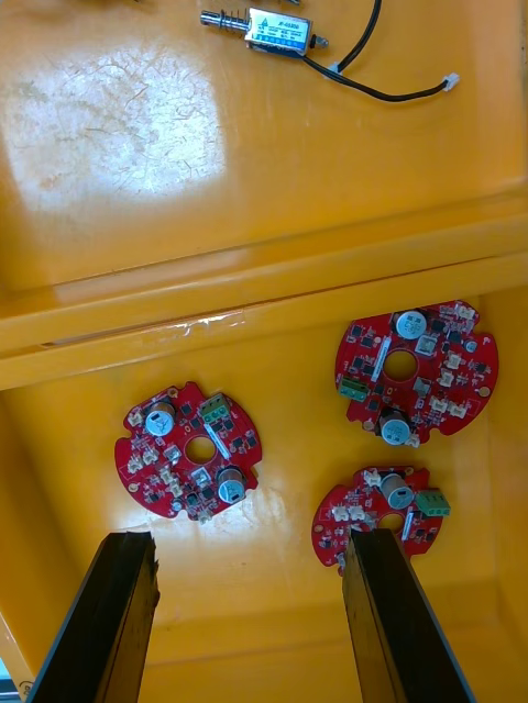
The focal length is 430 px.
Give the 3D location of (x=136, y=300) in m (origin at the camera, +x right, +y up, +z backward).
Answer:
(-0.051, 0.018, -0.191)

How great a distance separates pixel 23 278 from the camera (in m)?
0.255

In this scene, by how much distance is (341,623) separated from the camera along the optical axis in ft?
1.059

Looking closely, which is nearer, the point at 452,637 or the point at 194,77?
the point at 194,77

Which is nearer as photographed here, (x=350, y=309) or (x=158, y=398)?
(x=350, y=309)

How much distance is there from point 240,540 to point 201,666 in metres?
0.116

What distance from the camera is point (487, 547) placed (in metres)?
0.302

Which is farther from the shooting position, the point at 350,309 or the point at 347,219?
the point at 347,219

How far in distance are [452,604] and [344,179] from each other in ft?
1.031

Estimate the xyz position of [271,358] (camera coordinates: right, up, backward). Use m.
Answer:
(0.011, -0.011, -0.264)

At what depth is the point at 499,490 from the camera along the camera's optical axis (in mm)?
277

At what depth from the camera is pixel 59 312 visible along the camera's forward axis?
0.635ft

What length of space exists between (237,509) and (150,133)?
24.1 centimetres

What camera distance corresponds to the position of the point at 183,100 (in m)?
0.223

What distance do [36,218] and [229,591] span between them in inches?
11.35

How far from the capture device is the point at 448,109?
8.66 inches

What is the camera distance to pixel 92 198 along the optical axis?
240 millimetres

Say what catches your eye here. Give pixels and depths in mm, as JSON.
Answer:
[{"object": "yellow bin", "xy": [109, 121], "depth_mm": 227}]
